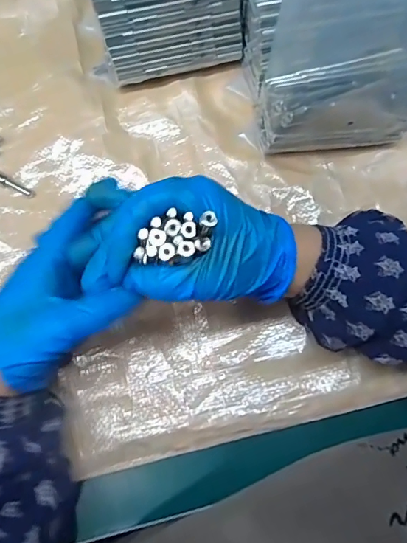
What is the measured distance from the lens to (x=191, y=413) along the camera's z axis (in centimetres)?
32.7

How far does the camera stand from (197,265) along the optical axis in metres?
0.248

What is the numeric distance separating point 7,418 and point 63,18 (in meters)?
0.340

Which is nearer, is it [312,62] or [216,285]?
[216,285]

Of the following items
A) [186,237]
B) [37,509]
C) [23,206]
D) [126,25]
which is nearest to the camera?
[186,237]

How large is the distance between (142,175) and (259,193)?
98mm

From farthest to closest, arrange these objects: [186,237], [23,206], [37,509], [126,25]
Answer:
[23,206]
[126,25]
[37,509]
[186,237]

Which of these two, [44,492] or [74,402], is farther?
[74,402]

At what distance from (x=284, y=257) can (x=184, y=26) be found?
20.8cm

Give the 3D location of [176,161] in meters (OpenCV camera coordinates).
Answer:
(-0.024, -0.096, 0.364)

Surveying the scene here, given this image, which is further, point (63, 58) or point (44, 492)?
point (63, 58)

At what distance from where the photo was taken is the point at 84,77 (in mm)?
366

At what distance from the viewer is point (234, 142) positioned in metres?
0.363

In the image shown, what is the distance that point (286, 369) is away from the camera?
340 millimetres

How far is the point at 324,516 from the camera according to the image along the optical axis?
0.867ft

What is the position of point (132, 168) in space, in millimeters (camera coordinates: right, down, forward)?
(-60, -88, 354)

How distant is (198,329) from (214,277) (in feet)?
0.323

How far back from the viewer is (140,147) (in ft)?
1.184

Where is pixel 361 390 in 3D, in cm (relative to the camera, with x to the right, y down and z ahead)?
(11.2, 8.2, 34.0)

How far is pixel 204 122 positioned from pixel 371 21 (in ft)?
0.493

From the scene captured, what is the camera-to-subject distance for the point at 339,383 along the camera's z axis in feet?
1.109

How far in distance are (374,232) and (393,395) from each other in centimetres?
12.7

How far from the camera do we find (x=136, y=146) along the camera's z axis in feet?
1.181
